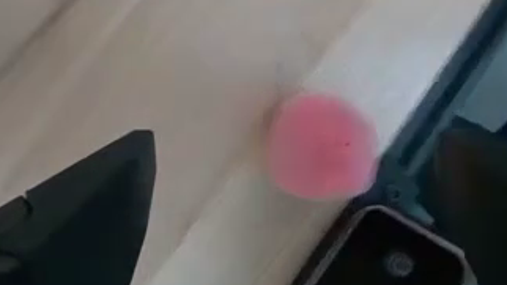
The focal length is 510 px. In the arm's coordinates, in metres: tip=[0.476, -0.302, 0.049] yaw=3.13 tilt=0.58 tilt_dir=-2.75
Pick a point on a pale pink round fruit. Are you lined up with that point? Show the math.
Pale pink round fruit: at (321, 136)
Going straight down, the gripper lands at: (212, 117)
Offset right in the image ≈ 0.023 m
Offset up in the image ≈ -0.004 m
Image right, in the arm's axes = (cos(yaw), sin(yaw)) = (cos(3.13), sin(3.13)) = (-1.000, 0.012)
Image up, in the arm's axes = (-sin(yaw), cos(yaw)) = (-0.012, -1.000)
Move = offset right × image right + offset up × image up = 0.023 × (-1.000, 0.012) + (-0.004) × (-0.012, -1.000) = (-0.023, 0.004) m
Goal = tip + move = (0.476, -0.302) + (-0.023, 0.004) = (0.453, -0.298) m
Length of the move = √((-0.023)² + 0.004²) = 0.023 m
Lined up (within 0.02 m)? 0.023 ≥ 0.02, so no
